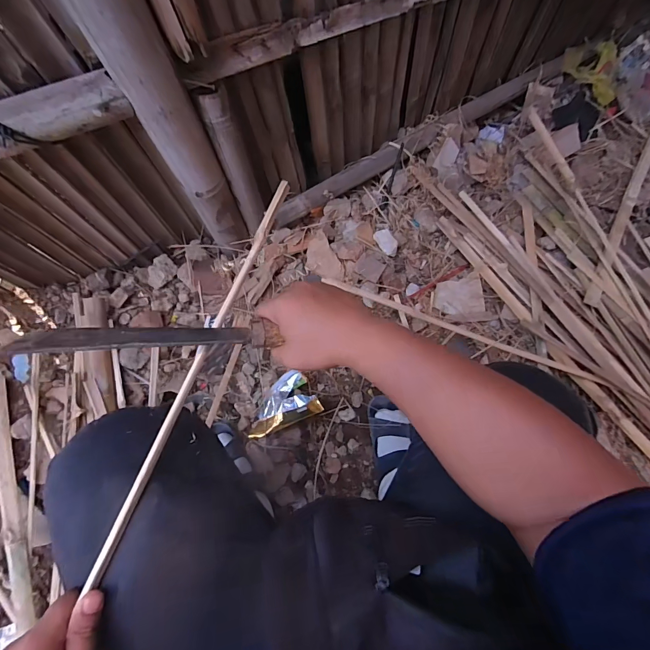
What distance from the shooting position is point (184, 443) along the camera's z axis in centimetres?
38.5

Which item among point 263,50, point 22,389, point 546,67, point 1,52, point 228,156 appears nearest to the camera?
point 1,52

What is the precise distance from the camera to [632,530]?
22.5 centimetres

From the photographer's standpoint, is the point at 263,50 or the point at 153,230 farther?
the point at 153,230

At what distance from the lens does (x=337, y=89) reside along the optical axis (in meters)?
0.654

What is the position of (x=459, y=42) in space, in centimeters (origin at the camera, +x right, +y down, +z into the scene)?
(26.5, -55.5, 71.1)

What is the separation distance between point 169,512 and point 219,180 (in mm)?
519

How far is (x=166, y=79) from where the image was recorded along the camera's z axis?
0.453 meters

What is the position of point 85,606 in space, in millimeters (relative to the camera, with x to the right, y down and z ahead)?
(-197, 232, 298)

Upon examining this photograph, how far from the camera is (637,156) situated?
2.746 feet

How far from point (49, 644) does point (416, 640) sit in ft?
0.914

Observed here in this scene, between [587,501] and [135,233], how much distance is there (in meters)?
0.790

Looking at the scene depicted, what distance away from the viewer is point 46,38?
425 millimetres

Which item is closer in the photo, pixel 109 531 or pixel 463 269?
pixel 109 531

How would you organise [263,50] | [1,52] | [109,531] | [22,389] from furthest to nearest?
1. [22,389]
2. [263,50]
3. [1,52]
4. [109,531]

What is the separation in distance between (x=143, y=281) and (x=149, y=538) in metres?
0.572

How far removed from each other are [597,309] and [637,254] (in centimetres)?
16.8

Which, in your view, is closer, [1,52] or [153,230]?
[1,52]

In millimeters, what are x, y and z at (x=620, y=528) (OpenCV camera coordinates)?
(186, 128, 228)

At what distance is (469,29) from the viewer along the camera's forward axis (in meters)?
0.697

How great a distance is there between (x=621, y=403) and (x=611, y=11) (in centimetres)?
97.5

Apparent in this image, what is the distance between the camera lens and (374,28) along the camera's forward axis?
596 millimetres

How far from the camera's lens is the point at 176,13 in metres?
0.406
